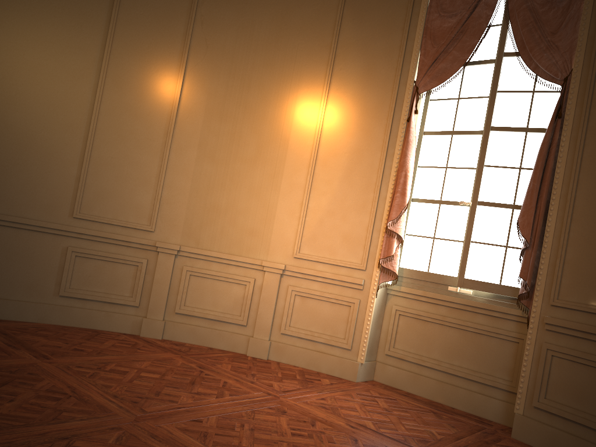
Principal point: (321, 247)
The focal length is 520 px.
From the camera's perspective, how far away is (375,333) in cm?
466

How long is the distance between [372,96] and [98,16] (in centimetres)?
256

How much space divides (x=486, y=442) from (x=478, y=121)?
2.58 meters

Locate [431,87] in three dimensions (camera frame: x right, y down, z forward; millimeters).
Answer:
(953, -1388, 4483)

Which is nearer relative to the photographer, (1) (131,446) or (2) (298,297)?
(1) (131,446)

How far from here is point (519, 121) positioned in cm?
413

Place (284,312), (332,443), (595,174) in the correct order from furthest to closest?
(284,312), (595,174), (332,443)

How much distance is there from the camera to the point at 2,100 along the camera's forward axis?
4.33m

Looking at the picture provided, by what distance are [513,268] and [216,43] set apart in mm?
3370

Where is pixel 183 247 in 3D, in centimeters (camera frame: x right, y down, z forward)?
(-130, 0, 482)

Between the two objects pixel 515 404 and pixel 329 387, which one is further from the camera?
pixel 329 387

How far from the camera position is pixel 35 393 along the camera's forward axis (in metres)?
2.82

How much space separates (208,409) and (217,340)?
1.78m

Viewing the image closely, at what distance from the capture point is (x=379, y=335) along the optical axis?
4.72 metres

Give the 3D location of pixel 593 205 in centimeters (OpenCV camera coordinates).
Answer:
(183, -28, 347)

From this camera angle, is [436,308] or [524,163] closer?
[524,163]

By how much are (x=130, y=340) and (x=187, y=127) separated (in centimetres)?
202

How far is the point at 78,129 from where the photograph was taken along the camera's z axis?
4617mm

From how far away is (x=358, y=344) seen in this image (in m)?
4.53

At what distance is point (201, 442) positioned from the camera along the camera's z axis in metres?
2.55

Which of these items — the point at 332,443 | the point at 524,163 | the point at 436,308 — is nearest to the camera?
the point at 332,443

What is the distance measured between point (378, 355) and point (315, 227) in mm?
1311

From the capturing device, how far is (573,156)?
12.0ft
